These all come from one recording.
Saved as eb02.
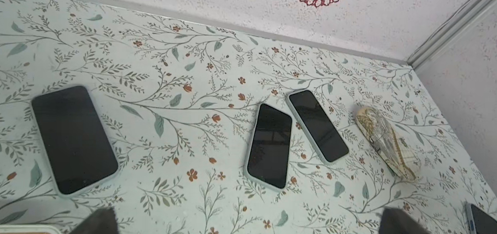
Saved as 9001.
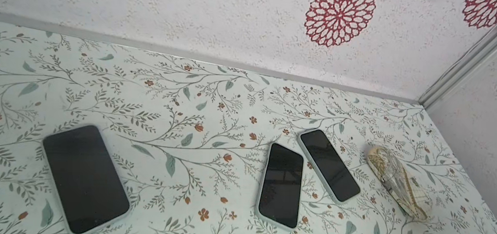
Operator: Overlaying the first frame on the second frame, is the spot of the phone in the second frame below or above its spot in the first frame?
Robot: below
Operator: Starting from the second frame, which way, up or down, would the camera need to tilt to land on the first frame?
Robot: down
